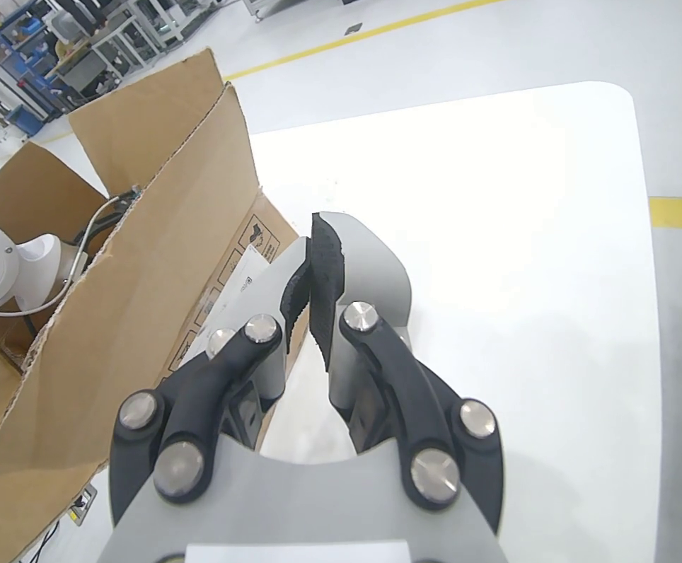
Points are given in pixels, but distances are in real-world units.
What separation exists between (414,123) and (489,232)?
0.23 m

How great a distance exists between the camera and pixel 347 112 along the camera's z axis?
1.68m

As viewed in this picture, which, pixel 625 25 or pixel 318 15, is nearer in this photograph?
pixel 625 25

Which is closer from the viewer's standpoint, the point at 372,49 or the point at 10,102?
the point at 372,49

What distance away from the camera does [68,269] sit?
1.046 ft

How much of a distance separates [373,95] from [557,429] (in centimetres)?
176.6

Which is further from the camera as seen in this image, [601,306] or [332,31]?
[332,31]

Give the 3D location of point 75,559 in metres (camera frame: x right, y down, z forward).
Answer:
(-0.854, 0.905, 1.042)

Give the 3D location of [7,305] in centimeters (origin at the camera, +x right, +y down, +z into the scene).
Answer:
(-31.9, 2.5, 29.0)

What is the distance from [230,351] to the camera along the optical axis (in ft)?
0.27

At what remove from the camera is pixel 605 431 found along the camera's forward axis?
0.26 metres

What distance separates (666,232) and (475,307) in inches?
34.34

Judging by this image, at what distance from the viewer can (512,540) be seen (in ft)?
0.82

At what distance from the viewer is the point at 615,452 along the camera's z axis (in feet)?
0.82

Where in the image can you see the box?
(108, 317)

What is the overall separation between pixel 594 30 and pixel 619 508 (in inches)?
71.73

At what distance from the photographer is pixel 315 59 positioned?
2167 millimetres

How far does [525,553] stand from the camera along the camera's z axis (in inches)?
9.63
